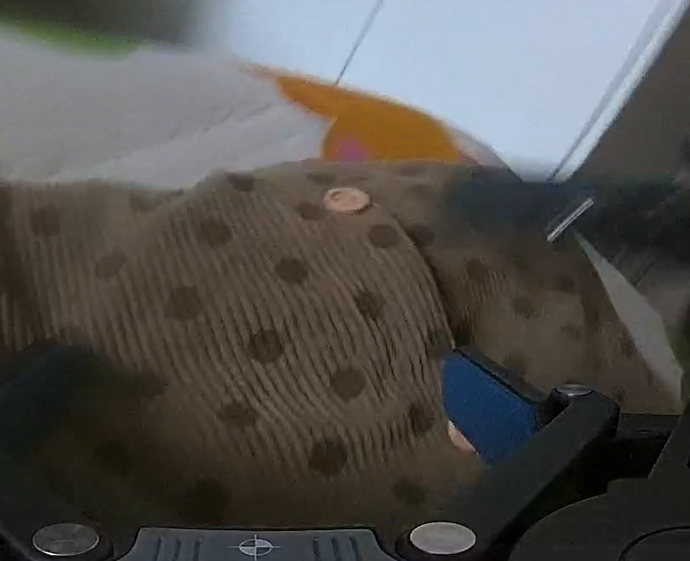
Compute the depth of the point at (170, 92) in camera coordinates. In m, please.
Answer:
0.287
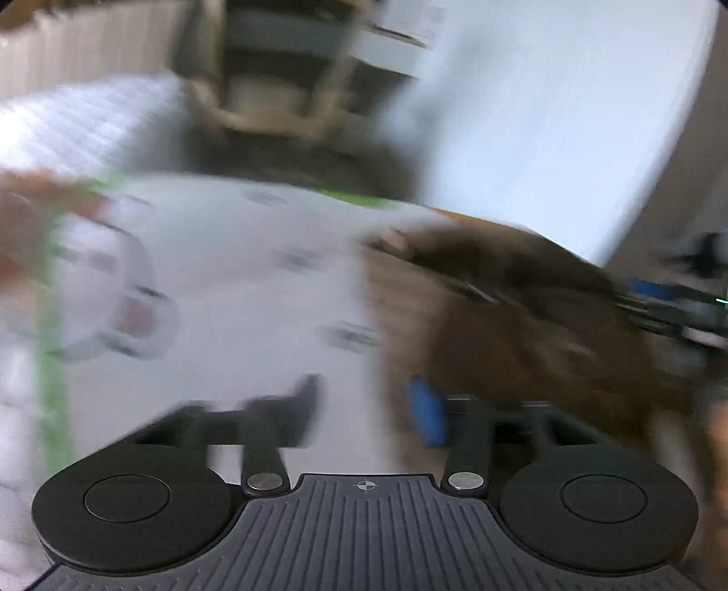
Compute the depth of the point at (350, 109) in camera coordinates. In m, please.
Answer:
1.760
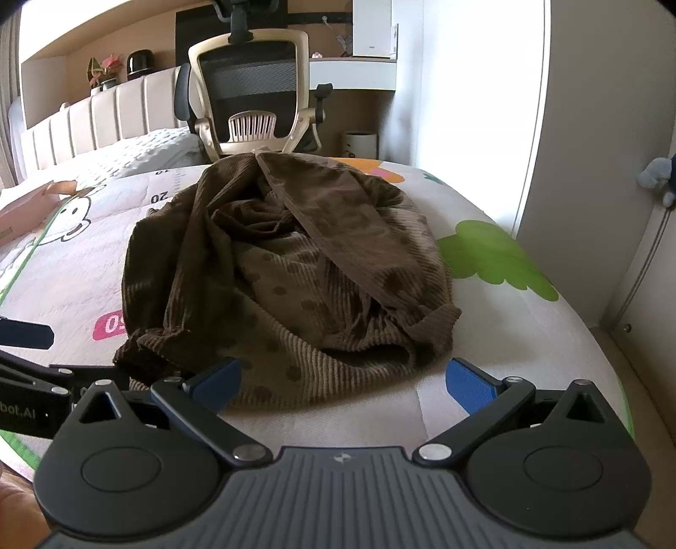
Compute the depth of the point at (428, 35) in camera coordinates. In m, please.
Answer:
0.908
